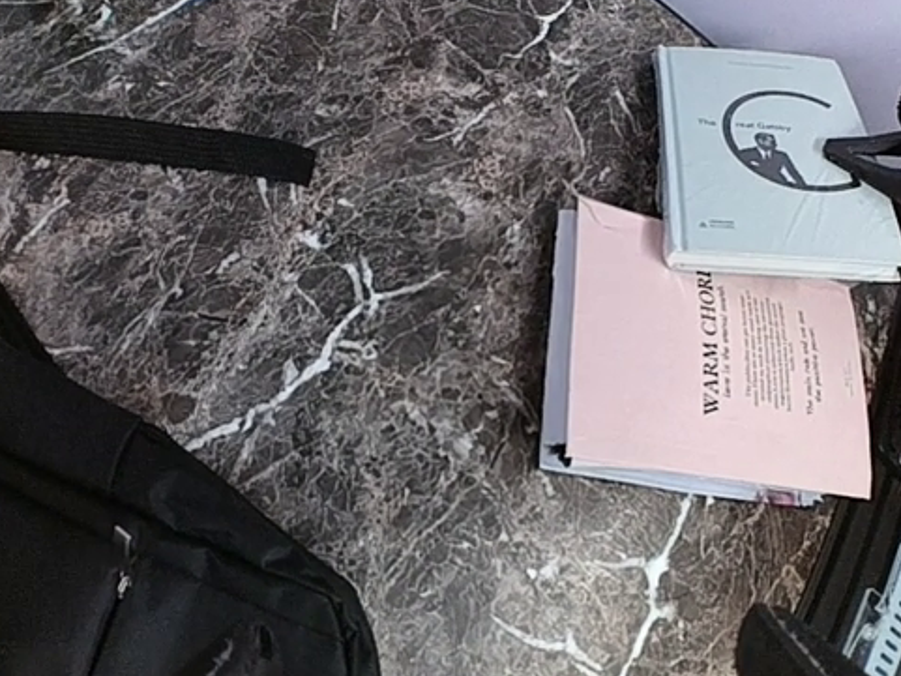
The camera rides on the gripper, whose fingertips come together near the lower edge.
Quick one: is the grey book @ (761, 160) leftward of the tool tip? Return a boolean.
False
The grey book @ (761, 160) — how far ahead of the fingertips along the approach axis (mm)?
The grey book @ (761, 160): 331 mm.
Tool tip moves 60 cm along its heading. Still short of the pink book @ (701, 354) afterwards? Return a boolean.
False
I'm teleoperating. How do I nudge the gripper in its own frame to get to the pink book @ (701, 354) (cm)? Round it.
Move the gripper 11 cm right, 7 cm down and 24 cm forward.
